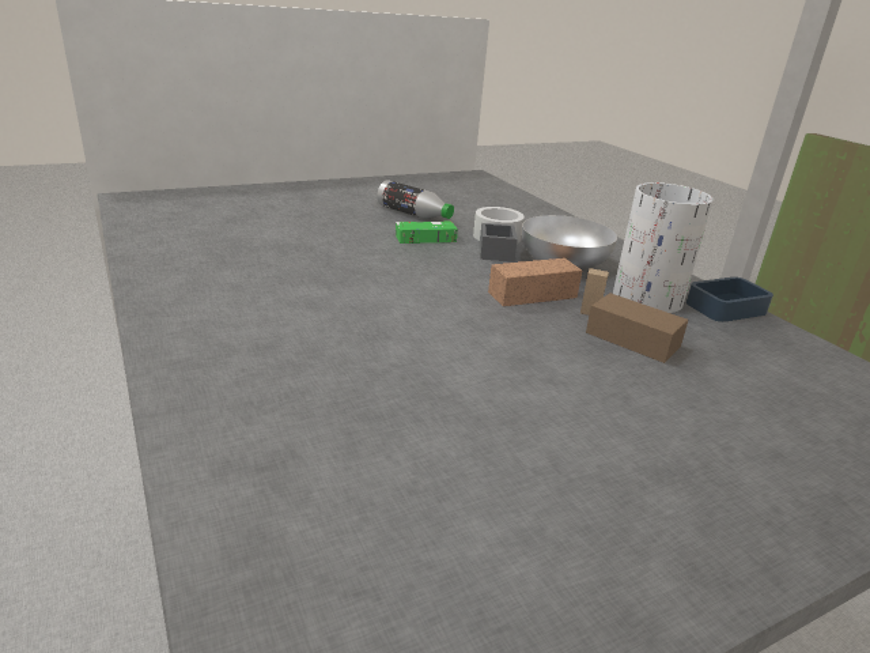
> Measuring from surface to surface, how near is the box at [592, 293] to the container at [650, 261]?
approximately 6.1cm
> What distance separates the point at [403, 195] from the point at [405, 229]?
approximately 16.7cm
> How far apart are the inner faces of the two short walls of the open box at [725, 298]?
approximately 10.3cm
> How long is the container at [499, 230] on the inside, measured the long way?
approximately 6.4cm
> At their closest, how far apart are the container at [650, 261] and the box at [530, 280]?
approximately 6.9cm
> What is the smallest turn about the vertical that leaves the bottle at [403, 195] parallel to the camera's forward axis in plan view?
approximately 56°
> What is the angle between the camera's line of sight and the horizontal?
approximately 28°
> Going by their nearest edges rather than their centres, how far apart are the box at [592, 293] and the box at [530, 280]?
approximately 3.5cm
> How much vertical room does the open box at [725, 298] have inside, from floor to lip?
approximately 2.8cm
